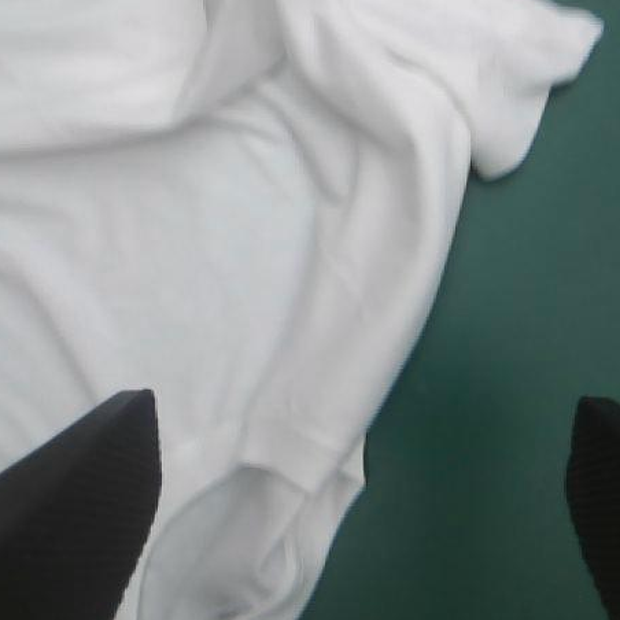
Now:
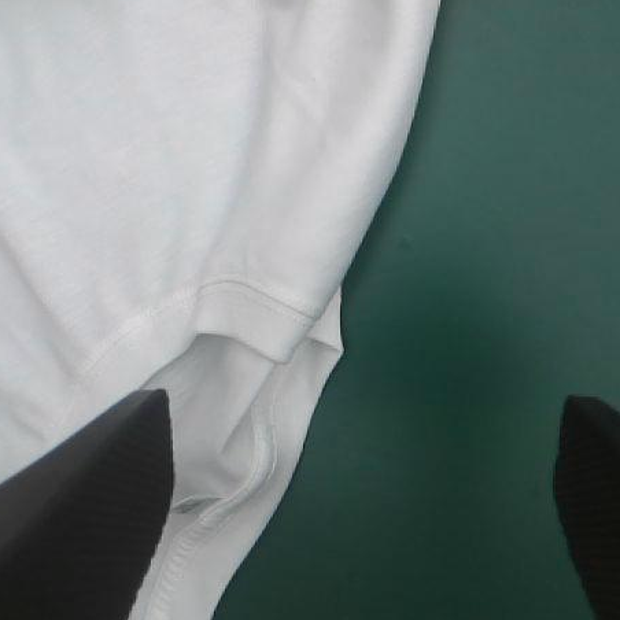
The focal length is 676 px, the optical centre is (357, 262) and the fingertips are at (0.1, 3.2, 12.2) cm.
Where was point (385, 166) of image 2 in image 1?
[410, 337]
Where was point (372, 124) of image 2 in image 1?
[401, 303]
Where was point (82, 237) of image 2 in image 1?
[149, 374]
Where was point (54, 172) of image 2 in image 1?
[128, 319]
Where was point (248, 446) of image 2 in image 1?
[281, 564]
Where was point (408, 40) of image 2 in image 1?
[434, 241]
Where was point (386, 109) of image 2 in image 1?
[413, 292]
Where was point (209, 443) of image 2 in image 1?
[249, 559]
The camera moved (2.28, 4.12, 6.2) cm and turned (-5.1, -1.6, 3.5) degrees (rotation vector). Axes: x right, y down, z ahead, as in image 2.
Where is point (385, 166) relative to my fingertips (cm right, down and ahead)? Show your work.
Match in image 1: (410, 337)
Lens distortion: small
Corrected for the turn = (410, 337) rotated by (5.1, 1.6, -3.5) degrees = (431, 273)
Disparity in y = 273 - 166 = 107 px
Pixels from centre = 273 - 262 = 11 px
Depth = (focal length · move down - pixels from centre · move ahead) / disparity = (676 · 4.12 - 11 · 6.2) / 107 = (2785.12 - 68.2) / 107 = 2716.92 / 107 = 25.4 cm
Right of the camera = (x - centre x) · depth / focal length = (385 - 357) · 25.4 / 676 = 1.1 cm
Down from the camera = (y - centre y) · depth / focal length = (166 - 262) · 25.4 / 676 = -3.6 cm
From the fingertips = (right, down, depth) - fingertips = (1.1, -3.6, 25.4) - (0.1, 3.2, 12.2) = (1.0, -6.8, 13.2) cm
Between the fingers? no
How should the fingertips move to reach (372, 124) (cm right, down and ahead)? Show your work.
Match in image 1: (401, 303)
Lens distortion: small
Corrected for the turn = (401, 303) rotated by (5.1, 1.6, -3.5) degrees = (421, 239)
Disparity in y = 239 - 124 = 115 px
Pixels from centre = 239 - 262 = -23 px
Depth = (focal length · move down - pixels from centre · move ahead) / disparity = (676 · 4.12 - (-23) · 6.2) / 115 = (2785.12 - (-142.6)) / 115 = 2927.72 / 115 = 25.5 cm
Right of the camera = (x - centre x) · depth / focal length = (372 - 357) · 25.5 / 676 = 0.6 cm
Down from the camera = (y - centre y) · depth / focal length = (124 - 262) · 25.5 / 676 = -5.2 cm
From the fingertips = (right, down, depth) - fingertips = (0.6, -5.2, 25.5) - (0.1, 3.2, 12.2) = (0.5, -8.4, 13.3) cm
Between the fingers? no
